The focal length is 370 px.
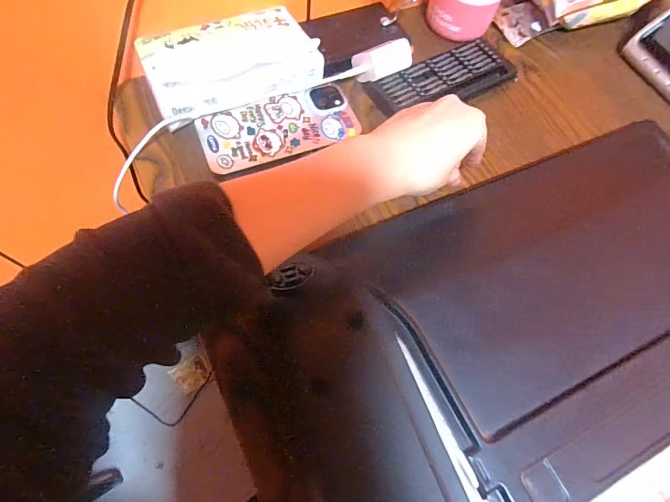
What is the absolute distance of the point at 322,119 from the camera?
1.151ft

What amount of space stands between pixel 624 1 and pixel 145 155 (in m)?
0.533

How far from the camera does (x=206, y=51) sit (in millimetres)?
319

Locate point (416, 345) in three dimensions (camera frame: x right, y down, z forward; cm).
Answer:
(5.3, 6.3, 24.2)

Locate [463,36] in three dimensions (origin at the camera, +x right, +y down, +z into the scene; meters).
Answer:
(0.140, -0.235, 0.416)

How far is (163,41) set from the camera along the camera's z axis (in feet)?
1.060

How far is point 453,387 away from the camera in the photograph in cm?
23.4

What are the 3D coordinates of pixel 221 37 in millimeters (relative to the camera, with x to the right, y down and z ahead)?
(-99, -185, 328)

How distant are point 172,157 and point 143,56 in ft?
0.280

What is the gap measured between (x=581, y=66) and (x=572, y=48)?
2.7cm

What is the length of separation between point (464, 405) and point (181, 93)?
0.318 meters

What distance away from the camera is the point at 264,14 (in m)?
0.354

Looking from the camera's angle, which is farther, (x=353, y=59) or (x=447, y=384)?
(x=353, y=59)

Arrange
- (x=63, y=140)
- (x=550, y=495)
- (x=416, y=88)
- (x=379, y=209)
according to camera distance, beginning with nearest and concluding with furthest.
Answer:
(x=550, y=495) → (x=379, y=209) → (x=416, y=88) → (x=63, y=140)

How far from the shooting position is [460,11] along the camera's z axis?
0.396 metres

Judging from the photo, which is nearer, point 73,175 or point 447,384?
point 447,384

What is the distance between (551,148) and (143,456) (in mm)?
957

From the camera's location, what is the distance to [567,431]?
22.6 cm

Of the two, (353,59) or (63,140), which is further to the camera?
(63,140)

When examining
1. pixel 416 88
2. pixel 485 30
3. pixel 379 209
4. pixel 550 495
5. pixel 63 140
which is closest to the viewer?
pixel 550 495

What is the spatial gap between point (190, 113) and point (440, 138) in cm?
21.2

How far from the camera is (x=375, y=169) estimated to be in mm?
220

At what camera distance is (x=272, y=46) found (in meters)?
0.328
